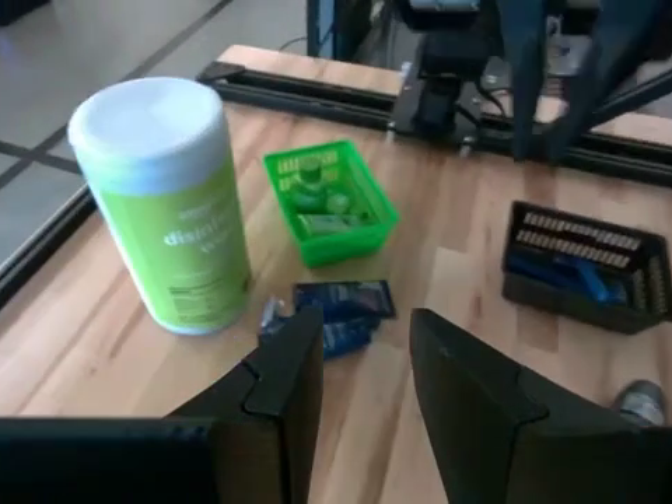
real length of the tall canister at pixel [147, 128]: 8.9 inches
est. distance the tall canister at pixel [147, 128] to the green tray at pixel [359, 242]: 9.7 inches
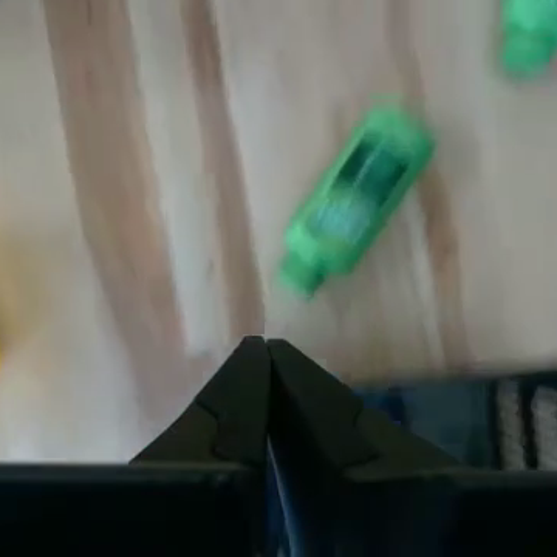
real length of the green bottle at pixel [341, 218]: 3.8 inches
